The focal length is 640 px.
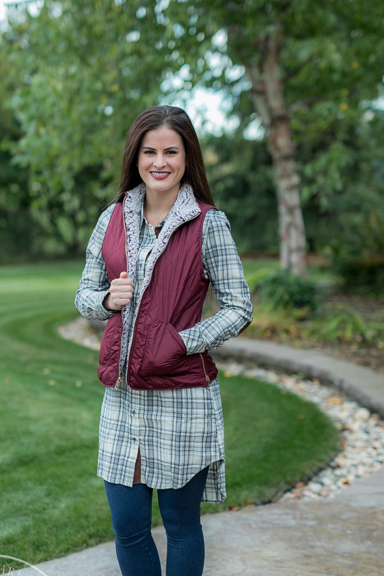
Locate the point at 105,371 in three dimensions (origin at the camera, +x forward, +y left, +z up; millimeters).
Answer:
(2003, 271, -264)

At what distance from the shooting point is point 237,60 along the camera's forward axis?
8359 mm

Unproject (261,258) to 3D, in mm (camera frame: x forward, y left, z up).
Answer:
(22636, -2407, 1013)

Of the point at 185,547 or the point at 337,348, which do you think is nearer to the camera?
the point at 185,547

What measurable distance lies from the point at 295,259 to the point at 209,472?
23.5ft

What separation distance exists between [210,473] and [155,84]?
6.54 meters

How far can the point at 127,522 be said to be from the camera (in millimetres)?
1967

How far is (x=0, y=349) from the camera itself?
723cm

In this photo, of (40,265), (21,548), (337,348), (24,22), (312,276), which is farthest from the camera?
(40,265)

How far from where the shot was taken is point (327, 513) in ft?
10.6

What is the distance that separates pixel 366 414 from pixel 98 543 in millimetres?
2918

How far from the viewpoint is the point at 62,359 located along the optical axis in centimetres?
683

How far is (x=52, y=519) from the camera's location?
10.2 feet

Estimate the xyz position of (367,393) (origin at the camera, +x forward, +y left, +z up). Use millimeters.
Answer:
(5331, -1445, -870)

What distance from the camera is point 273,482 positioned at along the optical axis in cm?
365

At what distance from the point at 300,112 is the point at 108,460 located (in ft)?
27.1

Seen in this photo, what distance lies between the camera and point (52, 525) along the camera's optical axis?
3.04 metres

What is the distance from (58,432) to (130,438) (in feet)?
8.76

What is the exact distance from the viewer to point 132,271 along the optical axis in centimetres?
204

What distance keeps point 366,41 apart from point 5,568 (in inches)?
289

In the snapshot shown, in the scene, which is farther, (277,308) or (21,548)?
(277,308)

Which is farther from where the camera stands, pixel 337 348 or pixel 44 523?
pixel 337 348

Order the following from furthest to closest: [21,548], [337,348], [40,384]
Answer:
1. [337,348]
2. [40,384]
3. [21,548]
